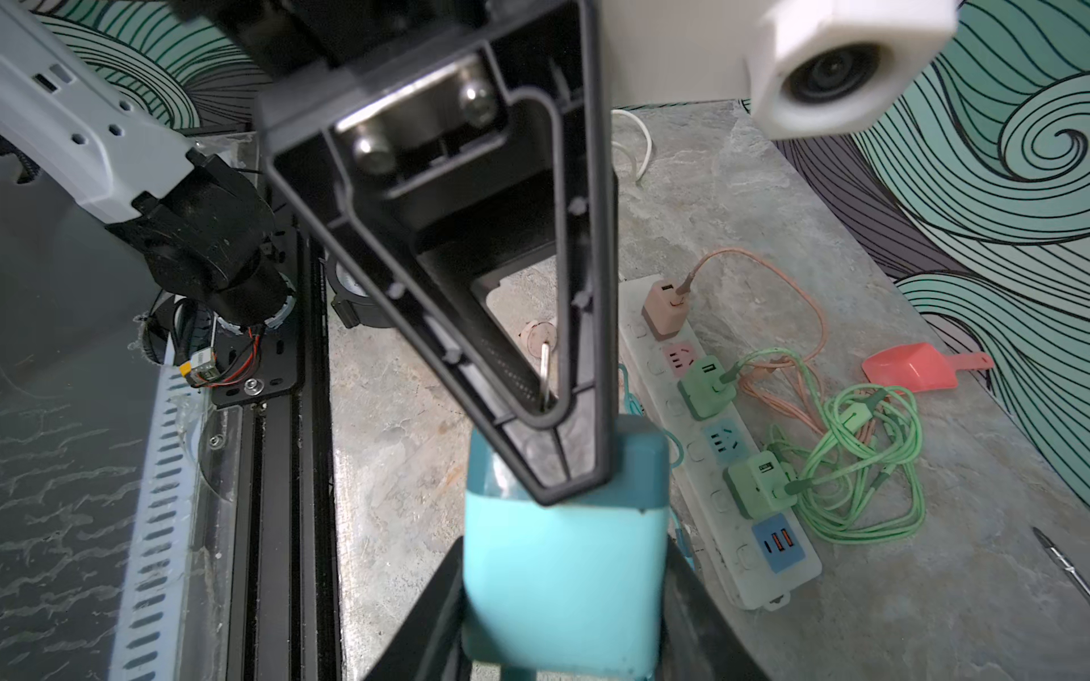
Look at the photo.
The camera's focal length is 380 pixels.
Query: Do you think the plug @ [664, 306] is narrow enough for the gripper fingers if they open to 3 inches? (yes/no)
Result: Yes
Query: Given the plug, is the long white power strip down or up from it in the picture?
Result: Down
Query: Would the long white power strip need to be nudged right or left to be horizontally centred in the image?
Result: Left
